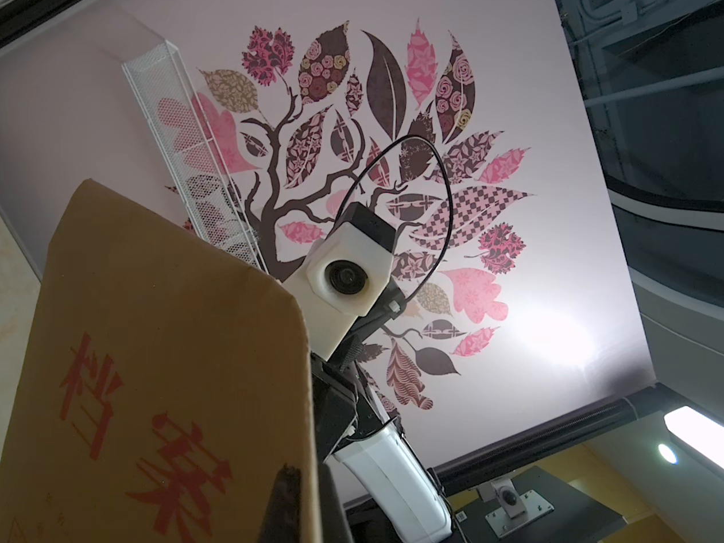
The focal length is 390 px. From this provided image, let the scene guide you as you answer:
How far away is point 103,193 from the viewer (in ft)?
0.476

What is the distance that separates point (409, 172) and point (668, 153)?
2.979 meters

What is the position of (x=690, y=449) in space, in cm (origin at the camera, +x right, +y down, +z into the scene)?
(52.0, 27.1, 72.7)

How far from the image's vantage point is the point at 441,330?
77.1cm

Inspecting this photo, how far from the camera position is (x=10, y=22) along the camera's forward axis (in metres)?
0.506

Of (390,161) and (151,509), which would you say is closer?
(151,509)

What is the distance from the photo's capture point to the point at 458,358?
2.588 ft

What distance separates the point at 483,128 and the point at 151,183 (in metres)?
0.578

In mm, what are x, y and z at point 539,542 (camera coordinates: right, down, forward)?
(289, 428, 709)

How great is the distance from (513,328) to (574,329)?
113 millimetres

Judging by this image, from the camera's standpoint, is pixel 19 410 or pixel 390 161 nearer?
pixel 19 410

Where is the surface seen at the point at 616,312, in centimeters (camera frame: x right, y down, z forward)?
(45.9, 7.1, 80.8)

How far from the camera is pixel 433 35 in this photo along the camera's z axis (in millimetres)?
661

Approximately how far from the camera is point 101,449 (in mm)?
111

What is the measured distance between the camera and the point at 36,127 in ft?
1.858

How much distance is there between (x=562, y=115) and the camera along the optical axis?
0.718 metres

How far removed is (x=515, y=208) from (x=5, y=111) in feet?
2.919

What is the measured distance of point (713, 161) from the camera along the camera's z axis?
2.844 metres

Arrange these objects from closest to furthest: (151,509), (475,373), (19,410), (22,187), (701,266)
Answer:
(151,509) → (19,410) → (22,187) → (475,373) → (701,266)

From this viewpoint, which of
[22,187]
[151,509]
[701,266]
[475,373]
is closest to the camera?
[151,509]

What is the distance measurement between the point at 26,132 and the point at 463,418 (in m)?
0.945

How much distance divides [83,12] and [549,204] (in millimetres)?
838
